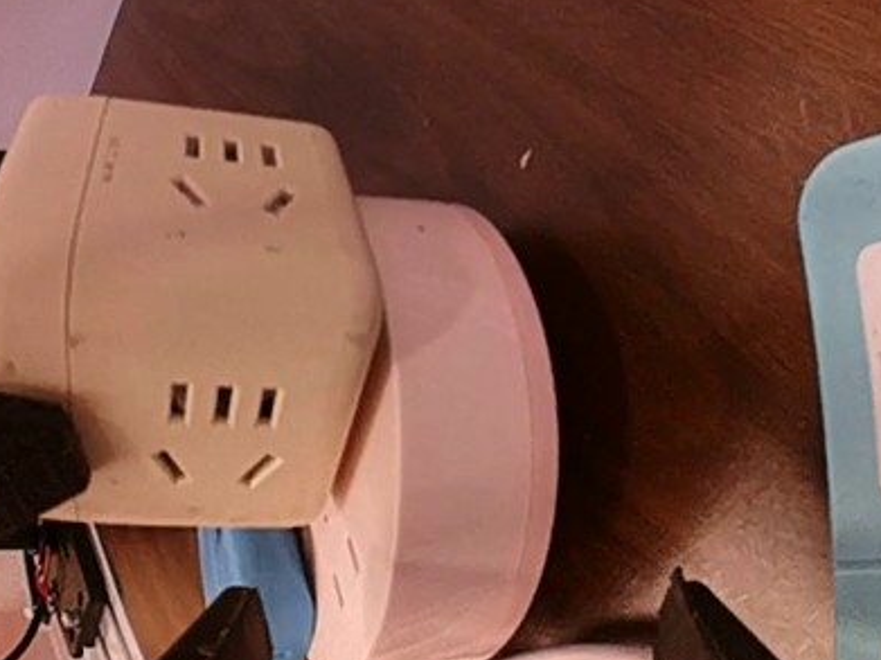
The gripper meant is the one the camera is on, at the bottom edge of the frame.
**Question:** Where is the beige cube adaptor vertically relative to where my hand is pointing, in the wrist camera image?
**Answer:** 4.3 cm up.

**Question:** Operator check: the beige cube adaptor left or right of TCP?
**Answer:** Left.

**Question:** How far does the arm still need to advance before the fingertips are even with the beige cube adaptor?
**Answer:** 1.9 cm.

